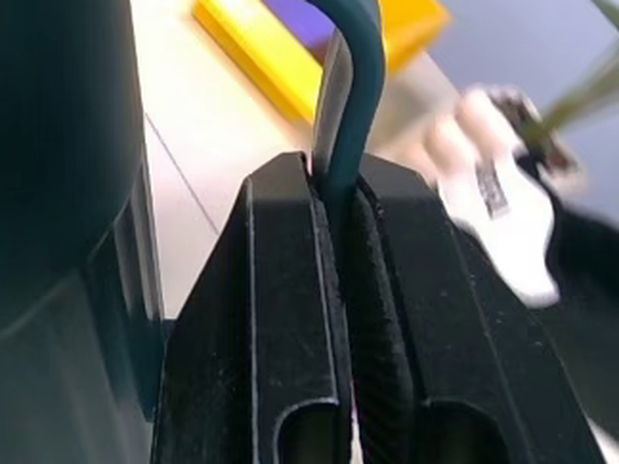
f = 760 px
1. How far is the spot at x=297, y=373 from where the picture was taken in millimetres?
61
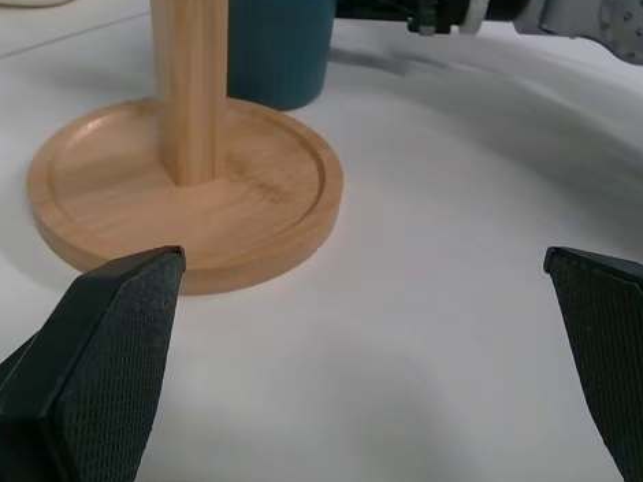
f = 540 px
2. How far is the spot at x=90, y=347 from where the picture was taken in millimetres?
66
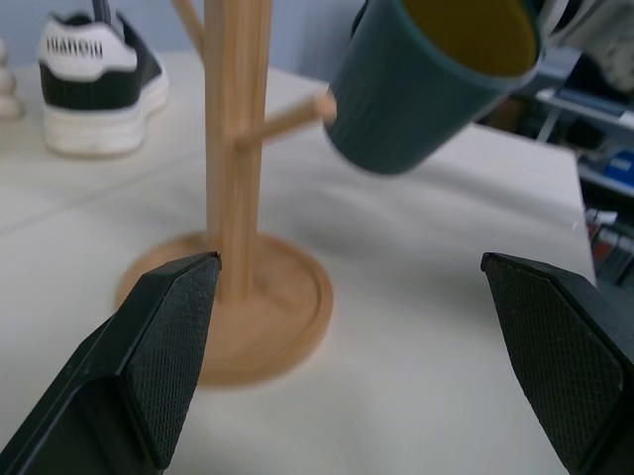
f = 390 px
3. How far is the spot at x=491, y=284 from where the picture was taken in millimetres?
97
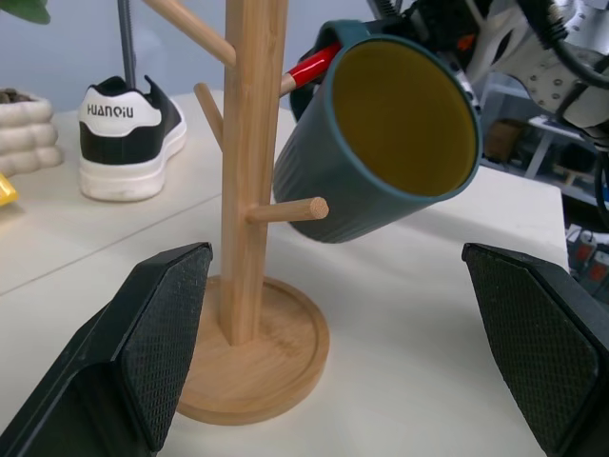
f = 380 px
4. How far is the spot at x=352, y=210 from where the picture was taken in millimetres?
189
